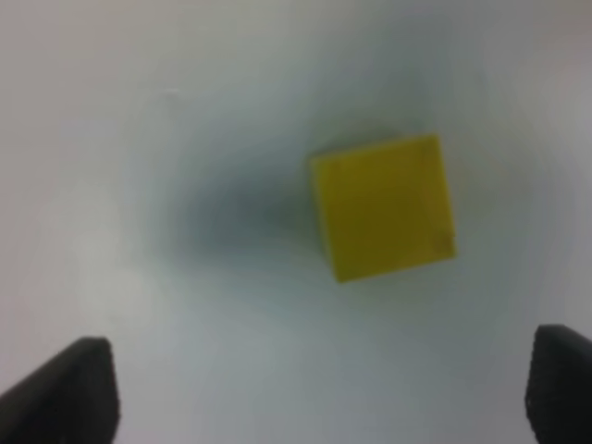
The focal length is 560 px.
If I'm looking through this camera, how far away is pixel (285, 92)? Somewhere near 213 mm.
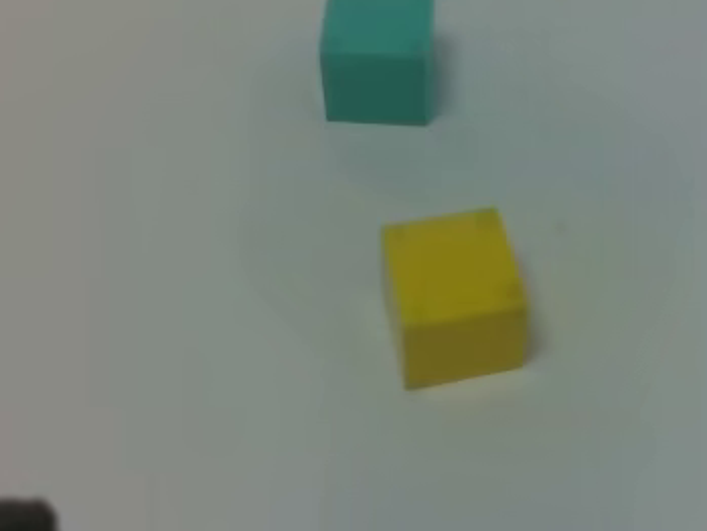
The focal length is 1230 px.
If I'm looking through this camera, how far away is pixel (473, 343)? Somewhere near 403 mm.
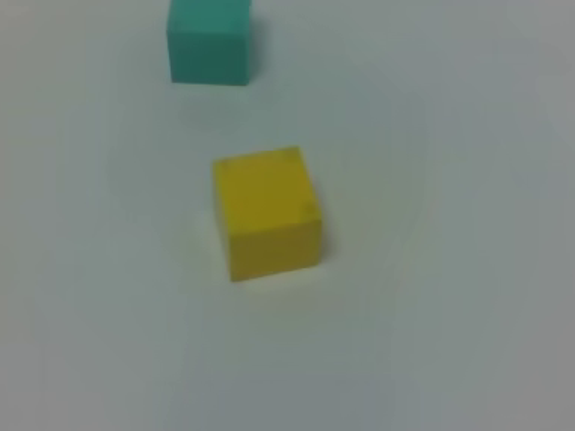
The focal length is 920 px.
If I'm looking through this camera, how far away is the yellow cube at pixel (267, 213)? Somewhere near 396 mm.
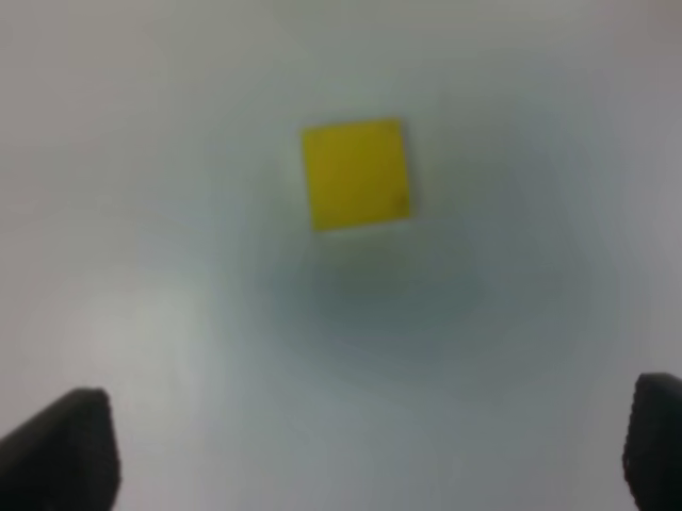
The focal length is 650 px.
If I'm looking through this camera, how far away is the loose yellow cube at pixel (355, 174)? Somewhere near 264 mm.
